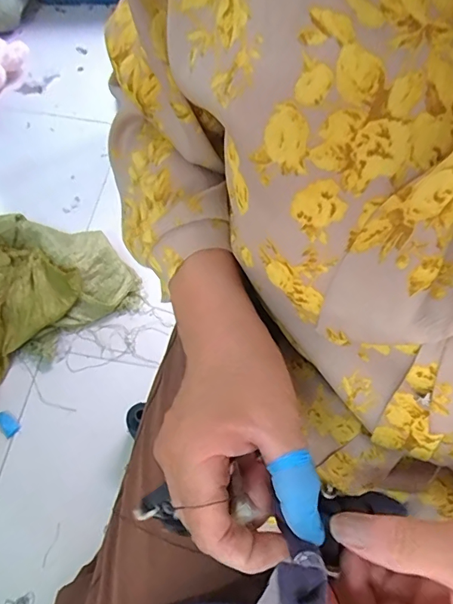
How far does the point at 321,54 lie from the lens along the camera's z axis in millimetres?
185

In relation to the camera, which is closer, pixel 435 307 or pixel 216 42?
pixel 435 307

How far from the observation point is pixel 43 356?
895mm

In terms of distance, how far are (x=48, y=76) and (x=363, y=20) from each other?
130.7cm

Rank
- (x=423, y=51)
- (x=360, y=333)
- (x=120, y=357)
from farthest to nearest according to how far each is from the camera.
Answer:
1. (x=120, y=357)
2. (x=360, y=333)
3. (x=423, y=51)

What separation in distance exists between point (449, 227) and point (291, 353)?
0.497 ft

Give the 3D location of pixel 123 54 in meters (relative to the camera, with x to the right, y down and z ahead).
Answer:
(-0.065, -0.154, 0.304)

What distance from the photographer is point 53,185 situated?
43.03 inches

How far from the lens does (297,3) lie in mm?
184

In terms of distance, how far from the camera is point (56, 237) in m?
0.968

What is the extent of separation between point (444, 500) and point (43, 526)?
2.305 ft

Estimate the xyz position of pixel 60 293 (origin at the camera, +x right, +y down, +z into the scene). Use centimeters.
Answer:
(-33.0, -1.2, 91.2)

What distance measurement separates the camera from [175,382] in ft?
1.254

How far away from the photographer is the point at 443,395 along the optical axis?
0.638 feet

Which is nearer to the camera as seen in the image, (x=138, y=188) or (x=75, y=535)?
(x=138, y=188)

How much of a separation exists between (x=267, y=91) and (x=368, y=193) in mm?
60

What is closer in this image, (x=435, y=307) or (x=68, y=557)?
(x=435, y=307)

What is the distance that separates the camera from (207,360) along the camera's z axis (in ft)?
0.776

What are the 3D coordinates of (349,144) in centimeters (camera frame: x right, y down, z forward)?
(4.9, -6.2, 19.1)

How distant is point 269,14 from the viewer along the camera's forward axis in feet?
0.634

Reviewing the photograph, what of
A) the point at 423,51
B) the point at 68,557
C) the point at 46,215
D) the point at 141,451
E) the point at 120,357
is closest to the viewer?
the point at 423,51

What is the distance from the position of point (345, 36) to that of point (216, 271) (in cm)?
12.9

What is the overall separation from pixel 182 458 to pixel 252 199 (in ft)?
0.415
